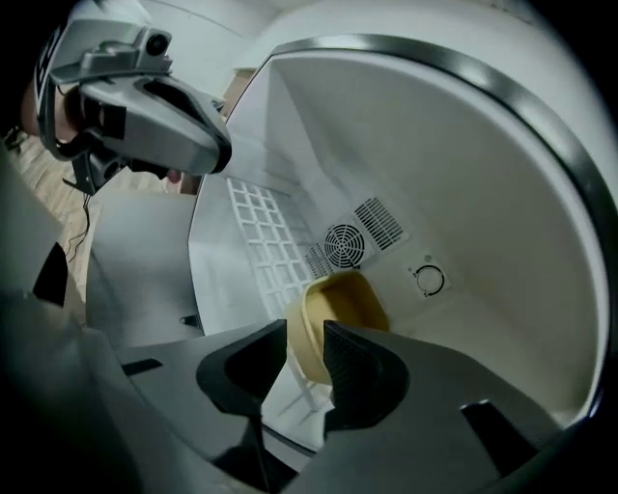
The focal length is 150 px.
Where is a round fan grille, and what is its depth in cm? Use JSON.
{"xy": [343, 241], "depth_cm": 26.2}
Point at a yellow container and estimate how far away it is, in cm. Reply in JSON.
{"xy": [347, 299], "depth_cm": 22.9}
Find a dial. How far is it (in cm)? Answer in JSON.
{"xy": [429, 281], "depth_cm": 17.4}
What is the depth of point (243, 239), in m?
0.190
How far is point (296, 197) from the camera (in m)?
0.345
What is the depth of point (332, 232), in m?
0.281
